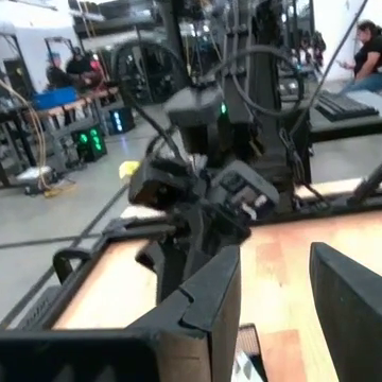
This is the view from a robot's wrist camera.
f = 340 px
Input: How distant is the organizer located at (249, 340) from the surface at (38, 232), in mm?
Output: ~2921 millimetres
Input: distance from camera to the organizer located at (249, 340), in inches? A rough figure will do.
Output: About 15 inches.
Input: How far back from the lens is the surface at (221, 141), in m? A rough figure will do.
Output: Maybe 0.37 metres.
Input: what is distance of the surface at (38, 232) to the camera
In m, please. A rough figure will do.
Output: 2.99 metres, roughly.
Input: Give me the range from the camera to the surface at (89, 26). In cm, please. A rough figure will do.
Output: The depth is 502 centimetres.
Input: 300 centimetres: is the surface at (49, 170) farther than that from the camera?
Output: Yes.
